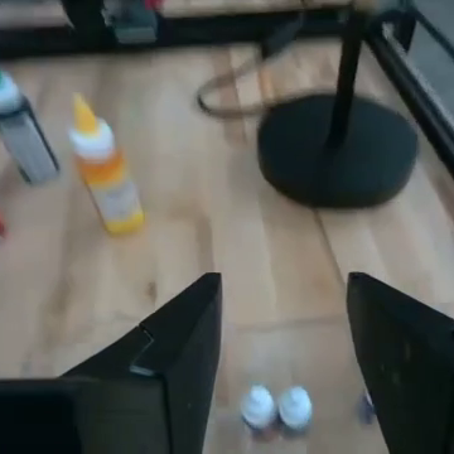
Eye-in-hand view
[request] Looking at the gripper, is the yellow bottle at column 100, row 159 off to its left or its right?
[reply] Left
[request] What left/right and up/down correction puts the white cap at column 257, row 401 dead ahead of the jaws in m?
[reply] Left by 0.009 m and down by 0.110 m
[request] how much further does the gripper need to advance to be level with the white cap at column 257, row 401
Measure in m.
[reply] 0.076 m
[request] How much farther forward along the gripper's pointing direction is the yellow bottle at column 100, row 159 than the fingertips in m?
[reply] 0.186 m
